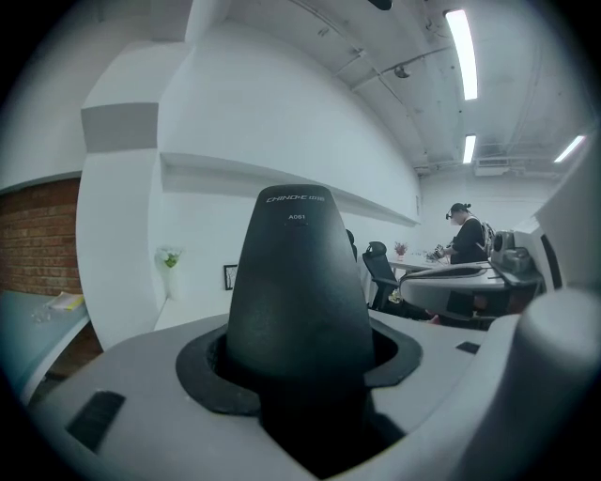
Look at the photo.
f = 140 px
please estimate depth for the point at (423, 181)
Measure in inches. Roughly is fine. 137 in
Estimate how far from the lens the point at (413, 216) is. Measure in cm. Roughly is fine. 288 cm
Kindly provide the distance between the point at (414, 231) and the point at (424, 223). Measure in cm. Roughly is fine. 50 cm
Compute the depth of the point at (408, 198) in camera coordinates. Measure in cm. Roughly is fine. 253 cm
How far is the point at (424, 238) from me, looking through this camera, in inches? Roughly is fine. 137 in
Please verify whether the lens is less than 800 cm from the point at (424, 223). yep
